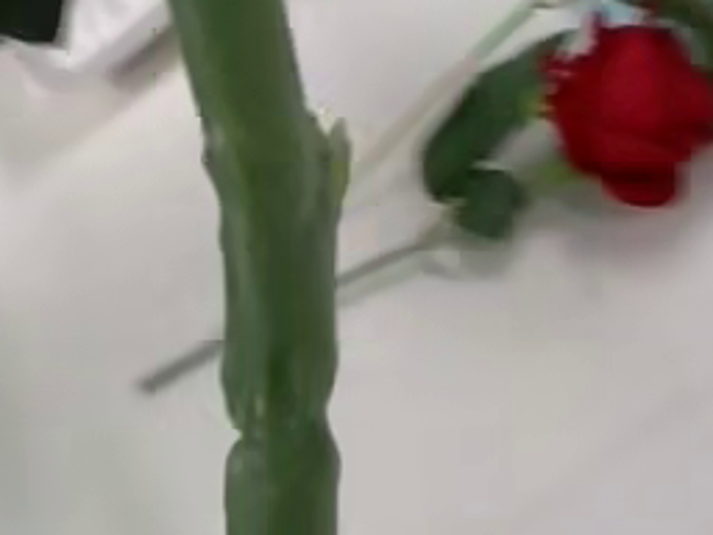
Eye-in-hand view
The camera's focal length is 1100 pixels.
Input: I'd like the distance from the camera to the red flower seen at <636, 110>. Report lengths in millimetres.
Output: Roughly 433 millimetres from the viewpoint.
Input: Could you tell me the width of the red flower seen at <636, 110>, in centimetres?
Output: Around 6.2 centimetres, I'd say.
